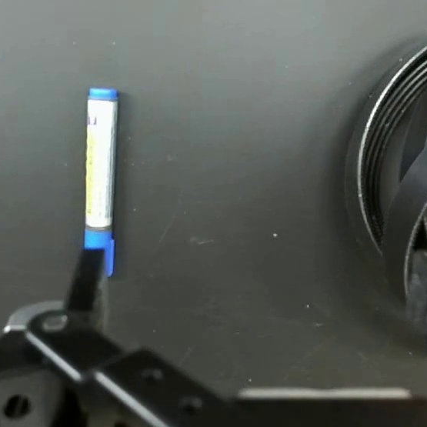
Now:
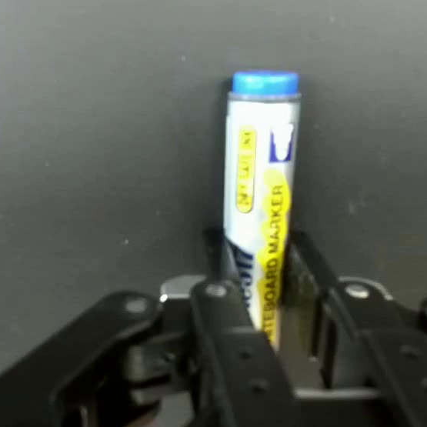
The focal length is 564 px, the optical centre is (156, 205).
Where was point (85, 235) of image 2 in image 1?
[46, 159]
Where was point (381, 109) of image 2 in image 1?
[181, 113]
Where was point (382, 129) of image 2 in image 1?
[182, 122]
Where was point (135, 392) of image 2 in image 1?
on the gripper
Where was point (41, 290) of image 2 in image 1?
[24, 184]
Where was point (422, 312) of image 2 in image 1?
on the gripper
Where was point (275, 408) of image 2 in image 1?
on the gripper
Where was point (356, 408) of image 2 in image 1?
on the gripper
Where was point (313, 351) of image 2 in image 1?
on the gripper
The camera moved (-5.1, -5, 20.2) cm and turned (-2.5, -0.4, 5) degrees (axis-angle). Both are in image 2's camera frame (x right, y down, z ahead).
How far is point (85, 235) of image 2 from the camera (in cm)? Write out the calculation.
Same point in image 1: (46, 159)
Lens distortion: small
Without the rotation = (46, 159) rotated by (2.5, 0.4, -5) degrees = (45, 144)
Parallax in y = 144 - 235 = -91 px
Pixels from centre = 144 - 205 = -61 px
Depth = (focal length · move down - pixels from centre · move ahead) / parallax = (564 · (-5) - (-61) · 20.2) / (-91) = (-2820 - (-1232.2)) / (-91) = -1587.8 / (-91) = 17.4 cm
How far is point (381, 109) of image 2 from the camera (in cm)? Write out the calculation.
Same point in image 1: (181, 113)
Lens distortion: small
Without the rotation = (181, 113) rotated by (2.5, 0.4, -5) degrees = (176, 86)
Parallax in x = 176 - 381 = -205 px
Pixels from centre = 176 - 156 = 20 px
Depth = (focal length · move right - pixels from centre · move ahead) / parallax = (564 · (-5.1) - 20 · 20.2) / (-205) = (-2876.4 - 404) / (-205) = -3280.4 / (-205) = 16.0 cm
